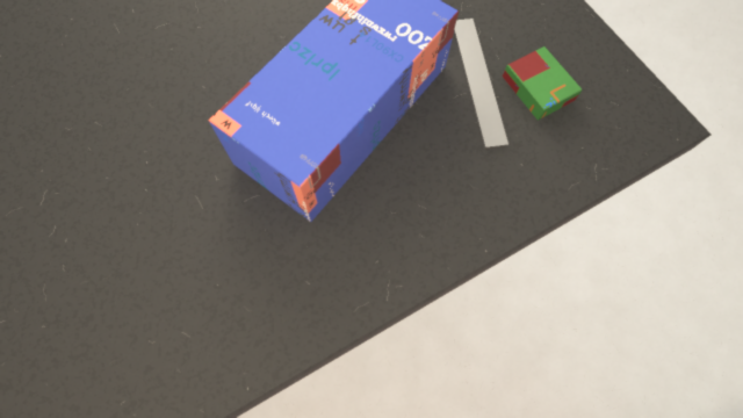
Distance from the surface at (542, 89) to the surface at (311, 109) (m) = 0.19m
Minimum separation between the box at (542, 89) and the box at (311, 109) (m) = 0.05m
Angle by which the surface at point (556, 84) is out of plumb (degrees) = 90°
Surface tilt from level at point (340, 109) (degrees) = 0°
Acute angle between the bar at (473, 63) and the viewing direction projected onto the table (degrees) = 10°
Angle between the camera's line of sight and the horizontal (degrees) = 69°
